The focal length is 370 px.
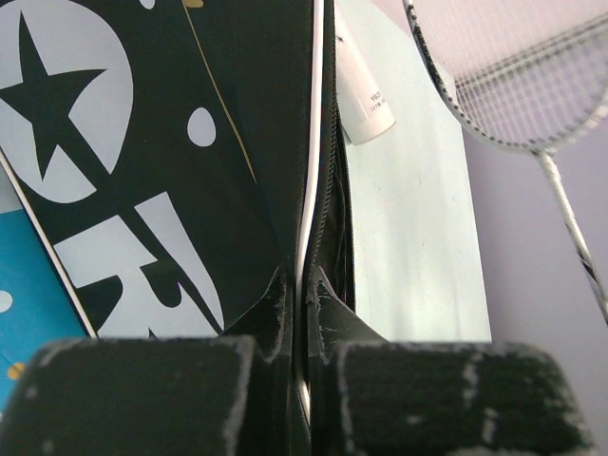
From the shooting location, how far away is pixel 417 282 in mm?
581

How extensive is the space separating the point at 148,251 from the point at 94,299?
5.0 cm

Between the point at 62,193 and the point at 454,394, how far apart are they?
23.8 centimetres

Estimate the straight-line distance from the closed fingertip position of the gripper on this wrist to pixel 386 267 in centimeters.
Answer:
39.3

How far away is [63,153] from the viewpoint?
0.678ft

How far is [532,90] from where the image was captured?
0.802m

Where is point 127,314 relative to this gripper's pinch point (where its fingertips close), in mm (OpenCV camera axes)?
(-101, 34, 61)

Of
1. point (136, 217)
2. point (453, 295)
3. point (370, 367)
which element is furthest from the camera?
point (453, 295)

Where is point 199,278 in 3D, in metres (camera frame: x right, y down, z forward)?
(-0.055, 0.027, 0.189)

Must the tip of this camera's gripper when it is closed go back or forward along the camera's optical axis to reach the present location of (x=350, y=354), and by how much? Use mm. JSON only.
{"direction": "back", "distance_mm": 117}

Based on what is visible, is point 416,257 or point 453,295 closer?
point 416,257

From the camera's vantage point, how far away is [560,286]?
733 mm

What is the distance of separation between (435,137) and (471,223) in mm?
212

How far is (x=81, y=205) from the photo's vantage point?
0.208 meters

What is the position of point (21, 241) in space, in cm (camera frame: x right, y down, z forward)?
(-16.5, 1.0, 21.0)

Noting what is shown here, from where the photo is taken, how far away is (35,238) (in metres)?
0.216

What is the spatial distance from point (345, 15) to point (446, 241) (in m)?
0.430

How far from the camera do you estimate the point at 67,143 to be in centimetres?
20.5

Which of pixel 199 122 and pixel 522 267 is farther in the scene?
pixel 522 267

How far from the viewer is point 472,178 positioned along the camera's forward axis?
879 mm

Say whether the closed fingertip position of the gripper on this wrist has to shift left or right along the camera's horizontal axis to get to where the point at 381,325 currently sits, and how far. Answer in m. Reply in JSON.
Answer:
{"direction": "right", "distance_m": 0.102}

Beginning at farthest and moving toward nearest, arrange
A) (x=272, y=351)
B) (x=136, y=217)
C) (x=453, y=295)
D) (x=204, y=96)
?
(x=453, y=295) → (x=136, y=217) → (x=204, y=96) → (x=272, y=351)

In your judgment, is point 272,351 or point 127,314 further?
point 127,314

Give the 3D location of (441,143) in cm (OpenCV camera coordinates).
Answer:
(27.9, -17.0, 76.1)

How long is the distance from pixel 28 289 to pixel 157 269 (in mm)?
79

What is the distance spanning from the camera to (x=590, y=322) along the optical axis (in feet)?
2.272

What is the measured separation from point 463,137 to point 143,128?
0.871 m
